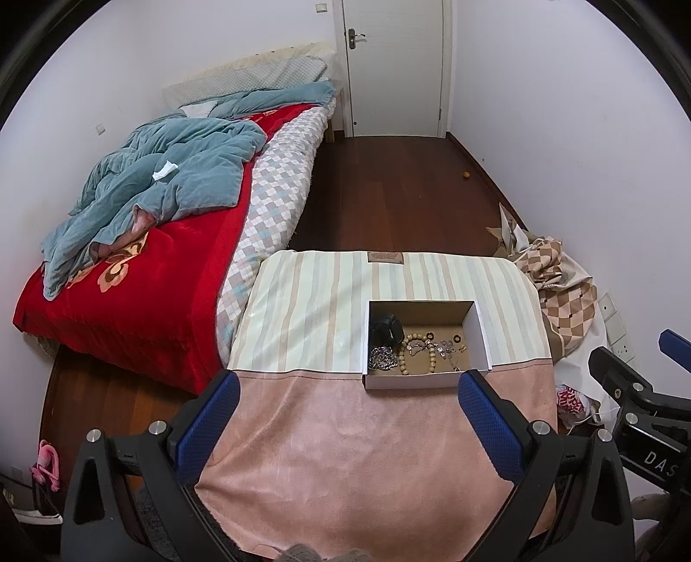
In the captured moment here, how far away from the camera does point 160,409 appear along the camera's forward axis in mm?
775

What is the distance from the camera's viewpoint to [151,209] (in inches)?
23.32

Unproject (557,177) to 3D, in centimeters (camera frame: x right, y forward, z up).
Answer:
(92.1, 80.5, 50.8)

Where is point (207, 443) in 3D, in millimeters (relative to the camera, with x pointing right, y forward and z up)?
(-51, 75, -54)

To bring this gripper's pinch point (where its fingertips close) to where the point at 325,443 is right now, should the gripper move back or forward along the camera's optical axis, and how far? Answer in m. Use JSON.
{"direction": "forward", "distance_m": 0.210}

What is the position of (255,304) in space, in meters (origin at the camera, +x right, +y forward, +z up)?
(-0.181, 0.496, -0.022)

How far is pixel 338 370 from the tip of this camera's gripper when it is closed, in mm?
294

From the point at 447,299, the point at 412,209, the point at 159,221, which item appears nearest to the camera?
the point at 447,299

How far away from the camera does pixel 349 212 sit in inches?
55.23

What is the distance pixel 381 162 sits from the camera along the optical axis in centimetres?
175.3

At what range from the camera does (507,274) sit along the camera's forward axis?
1.634 feet

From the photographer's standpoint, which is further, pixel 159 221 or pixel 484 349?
pixel 159 221

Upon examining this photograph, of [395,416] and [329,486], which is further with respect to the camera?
[395,416]

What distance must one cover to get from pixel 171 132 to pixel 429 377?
1213mm

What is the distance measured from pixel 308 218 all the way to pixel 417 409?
121.1cm

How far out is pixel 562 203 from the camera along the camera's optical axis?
0.810 m

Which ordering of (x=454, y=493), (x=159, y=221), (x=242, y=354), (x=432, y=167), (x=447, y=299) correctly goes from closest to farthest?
(x=454, y=493) → (x=242, y=354) → (x=447, y=299) → (x=159, y=221) → (x=432, y=167)

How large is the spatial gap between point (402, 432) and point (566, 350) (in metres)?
0.674

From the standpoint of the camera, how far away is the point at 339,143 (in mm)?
2037

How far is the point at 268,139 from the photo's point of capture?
979 millimetres

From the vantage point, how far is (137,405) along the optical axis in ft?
2.534

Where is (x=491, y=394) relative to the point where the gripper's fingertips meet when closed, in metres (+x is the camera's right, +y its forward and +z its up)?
(0.056, -0.044, -0.004)

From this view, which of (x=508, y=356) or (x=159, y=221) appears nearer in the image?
(x=508, y=356)

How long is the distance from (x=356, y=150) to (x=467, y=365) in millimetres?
1985

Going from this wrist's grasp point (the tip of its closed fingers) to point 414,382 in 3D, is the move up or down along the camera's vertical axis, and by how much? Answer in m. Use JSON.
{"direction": "down", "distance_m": 0.092}

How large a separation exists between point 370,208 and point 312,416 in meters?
1.251

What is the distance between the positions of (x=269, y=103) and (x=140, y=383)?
1787 millimetres
